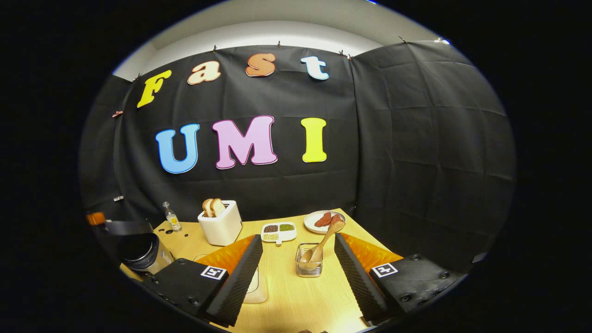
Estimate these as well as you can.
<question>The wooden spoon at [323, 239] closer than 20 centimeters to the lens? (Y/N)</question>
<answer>N.</answer>
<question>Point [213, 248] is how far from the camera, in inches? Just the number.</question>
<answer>19.3</answer>
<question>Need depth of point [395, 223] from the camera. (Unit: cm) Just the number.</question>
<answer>79.2</answer>
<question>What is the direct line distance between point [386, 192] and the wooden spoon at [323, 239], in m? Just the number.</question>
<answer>0.729</answer>
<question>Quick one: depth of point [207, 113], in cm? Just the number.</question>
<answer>70.0</answer>
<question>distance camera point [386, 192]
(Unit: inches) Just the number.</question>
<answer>34.5</answer>
